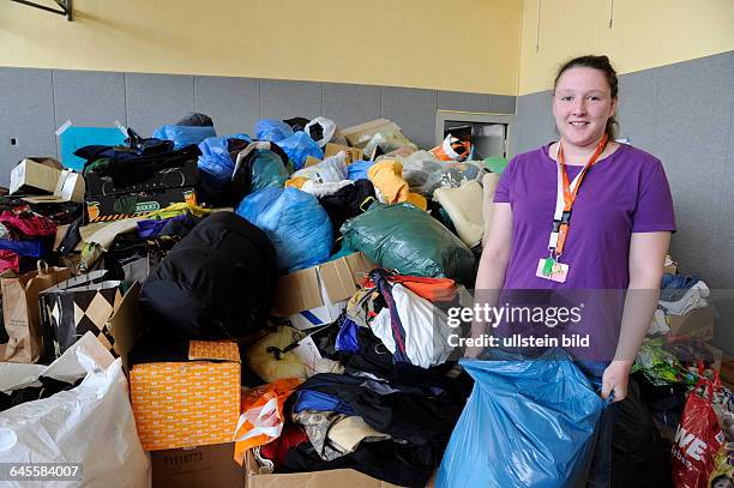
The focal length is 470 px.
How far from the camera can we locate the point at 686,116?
3.16 metres

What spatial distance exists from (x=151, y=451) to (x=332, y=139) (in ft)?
8.73

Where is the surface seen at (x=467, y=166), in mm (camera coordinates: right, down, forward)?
(601, -468, 2801)

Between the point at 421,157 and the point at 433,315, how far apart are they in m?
1.46

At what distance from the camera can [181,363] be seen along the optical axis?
1.49 meters

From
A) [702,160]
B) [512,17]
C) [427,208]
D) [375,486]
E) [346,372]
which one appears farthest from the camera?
[512,17]

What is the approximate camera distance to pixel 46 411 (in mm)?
1257

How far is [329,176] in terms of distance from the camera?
254cm

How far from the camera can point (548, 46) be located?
4.71 m

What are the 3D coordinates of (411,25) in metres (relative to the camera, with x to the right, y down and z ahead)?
(0.46, -2.25, 4.82)

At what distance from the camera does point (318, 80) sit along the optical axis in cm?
457

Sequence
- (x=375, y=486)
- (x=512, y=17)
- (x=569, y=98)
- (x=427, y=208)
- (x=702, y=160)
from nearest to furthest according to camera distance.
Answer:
1. (x=569, y=98)
2. (x=375, y=486)
3. (x=427, y=208)
4. (x=702, y=160)
5. (x=512, y=17)

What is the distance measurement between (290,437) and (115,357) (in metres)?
0.63

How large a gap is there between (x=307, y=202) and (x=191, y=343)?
0.81m

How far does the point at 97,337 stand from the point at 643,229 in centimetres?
166

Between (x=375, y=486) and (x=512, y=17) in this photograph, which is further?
(x=512, y=17)

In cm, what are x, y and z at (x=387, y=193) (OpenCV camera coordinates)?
(10, -25, 233)

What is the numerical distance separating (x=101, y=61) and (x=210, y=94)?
36.2 inches

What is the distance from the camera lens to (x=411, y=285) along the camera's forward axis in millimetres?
1692

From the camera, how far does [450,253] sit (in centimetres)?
188

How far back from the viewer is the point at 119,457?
135 centimetres

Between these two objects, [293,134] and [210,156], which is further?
[293,134]

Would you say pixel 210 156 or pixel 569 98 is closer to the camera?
pixel 569 98
